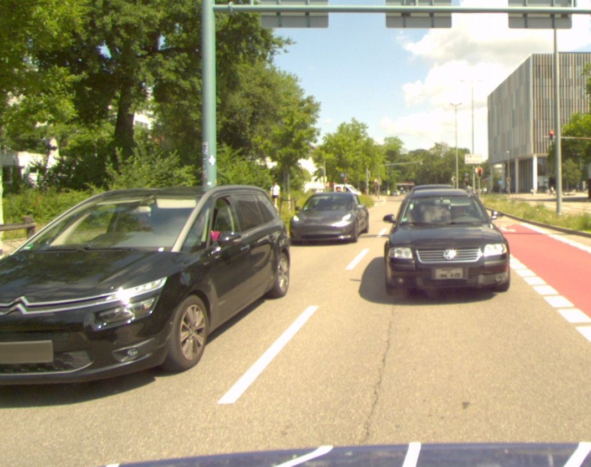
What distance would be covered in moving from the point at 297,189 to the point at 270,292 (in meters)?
41.5

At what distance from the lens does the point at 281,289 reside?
755cm

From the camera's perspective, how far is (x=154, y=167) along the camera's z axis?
24.6m

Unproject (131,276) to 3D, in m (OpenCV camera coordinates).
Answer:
(-1.27, 0.34, 4.67)

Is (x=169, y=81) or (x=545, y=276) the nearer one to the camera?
(x=545, y=276)

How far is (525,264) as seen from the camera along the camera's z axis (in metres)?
9.38

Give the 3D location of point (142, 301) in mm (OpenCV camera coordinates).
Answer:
(-1150, 532, 4536)

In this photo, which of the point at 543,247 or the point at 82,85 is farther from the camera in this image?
the point at 82,85

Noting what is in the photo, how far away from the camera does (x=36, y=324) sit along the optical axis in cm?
409

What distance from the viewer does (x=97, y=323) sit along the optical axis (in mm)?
4186

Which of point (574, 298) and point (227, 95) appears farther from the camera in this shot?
point (227, 95)

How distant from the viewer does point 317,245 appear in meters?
14.3

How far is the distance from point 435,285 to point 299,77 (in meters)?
53.8

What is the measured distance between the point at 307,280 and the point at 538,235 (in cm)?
835

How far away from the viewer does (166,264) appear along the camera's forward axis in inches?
192

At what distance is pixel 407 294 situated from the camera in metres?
6.31

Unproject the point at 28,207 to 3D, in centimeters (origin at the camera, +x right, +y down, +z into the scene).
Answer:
(-856, -97, 1957)

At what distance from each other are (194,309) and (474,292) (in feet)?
10.6

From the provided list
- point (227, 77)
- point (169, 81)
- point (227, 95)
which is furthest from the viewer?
point (227, 95)

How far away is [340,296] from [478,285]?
2508 mm

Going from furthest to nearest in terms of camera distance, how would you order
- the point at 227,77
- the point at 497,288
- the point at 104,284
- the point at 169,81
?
the point at 227,77 > the point at 169,81 > the point at 497,288 > the point at 104,284

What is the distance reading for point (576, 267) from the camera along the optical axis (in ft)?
28.1

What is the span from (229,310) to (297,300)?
2.27 metres
